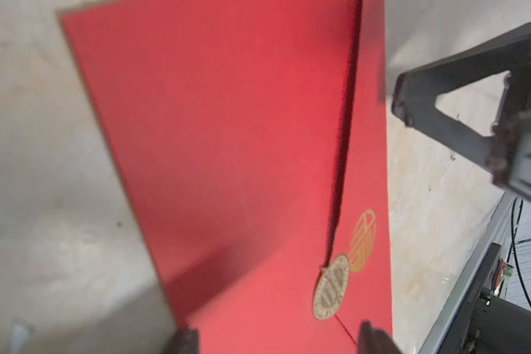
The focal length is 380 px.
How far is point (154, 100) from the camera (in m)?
0.07
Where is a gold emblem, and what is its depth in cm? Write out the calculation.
Location: (333, 280)
Endpoints: (323, 319), (339, 254)
Size in the image = sqrt((339 - 323)^2 + (319 - 254)^2) = 67 px
Real size ≈ 2.4 cm
Depth = focal length * real size / size in the image = 380 * 2.4 / 67 = 13.6 cm
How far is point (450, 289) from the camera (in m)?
0.33
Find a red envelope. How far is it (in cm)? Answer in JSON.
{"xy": [231, 67], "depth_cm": 8.6}
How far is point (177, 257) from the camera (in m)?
0.09
